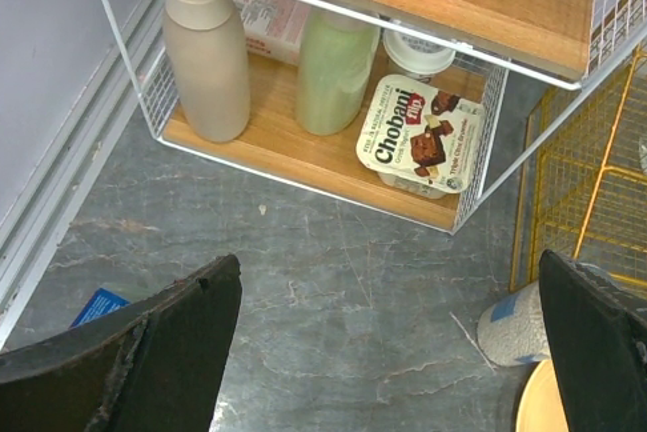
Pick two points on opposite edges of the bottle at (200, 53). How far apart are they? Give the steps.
Actual size: about 5.8 cm
Endpoints: (170, 61), (245, 42)
Size in the image = sqrt((245 - 170)^2 + (61 - 42)^2) = 77 px
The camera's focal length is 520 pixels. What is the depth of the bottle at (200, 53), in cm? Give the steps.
Distance from the camera = focal length * actual size / size in the image = 520 * 5.8 / 77 = 39.2 cm
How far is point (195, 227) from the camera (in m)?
0.470
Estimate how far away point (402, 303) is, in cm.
48.4
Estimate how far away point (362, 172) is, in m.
0.512
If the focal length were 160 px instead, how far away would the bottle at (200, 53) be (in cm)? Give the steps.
Distance from the camera = focal length * actual size / size in the image = 160 * 5.8 / 77 = 12.1 cm
